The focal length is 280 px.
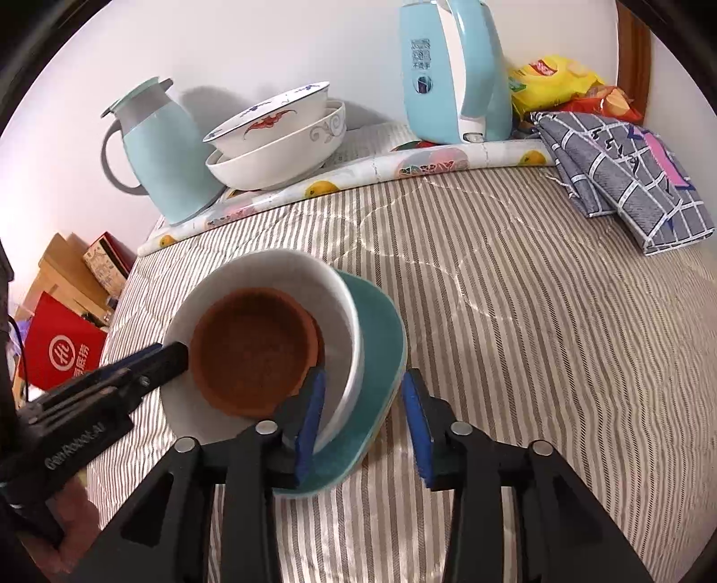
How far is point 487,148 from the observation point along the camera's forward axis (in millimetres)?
239

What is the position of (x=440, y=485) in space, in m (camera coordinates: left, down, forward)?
(-0.021, 0.050, 0.063)

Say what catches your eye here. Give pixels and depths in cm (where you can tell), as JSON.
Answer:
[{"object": "white bowl", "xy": [278, 274], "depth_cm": 15.5}, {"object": "small brown bowl", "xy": [256, 354], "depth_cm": 13.9}, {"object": "teal plate", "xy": [381, 345], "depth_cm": 14.4}, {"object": "checked grey cloth", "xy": [623, 175]}, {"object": "pale blue thermos jug", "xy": [157, 148], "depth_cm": 25.1}, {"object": "blue kettle", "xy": [453, 72]}]

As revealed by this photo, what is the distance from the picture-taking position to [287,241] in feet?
0.862

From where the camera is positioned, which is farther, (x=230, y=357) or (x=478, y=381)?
(x=478, y=381)

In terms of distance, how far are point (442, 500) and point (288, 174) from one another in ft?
1.060

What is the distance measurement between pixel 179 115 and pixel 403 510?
0.501m

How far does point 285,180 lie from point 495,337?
265 millimetres

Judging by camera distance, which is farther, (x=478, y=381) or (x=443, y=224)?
(x=443, y=224)

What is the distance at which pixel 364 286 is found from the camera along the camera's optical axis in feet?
0.544

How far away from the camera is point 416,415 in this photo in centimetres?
8.9

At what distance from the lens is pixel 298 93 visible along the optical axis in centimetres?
31.4

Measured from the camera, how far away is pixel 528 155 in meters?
0.233

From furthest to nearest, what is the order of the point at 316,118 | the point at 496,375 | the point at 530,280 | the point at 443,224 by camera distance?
the point at 316,118 → the point at 443,224 → the point at 530,280 → the point at 496,375

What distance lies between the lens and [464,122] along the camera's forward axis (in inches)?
9.58

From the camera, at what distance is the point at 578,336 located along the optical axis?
0.153m

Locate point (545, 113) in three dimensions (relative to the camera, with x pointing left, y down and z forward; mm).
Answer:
(-201, -214, 201)

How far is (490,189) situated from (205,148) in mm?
393
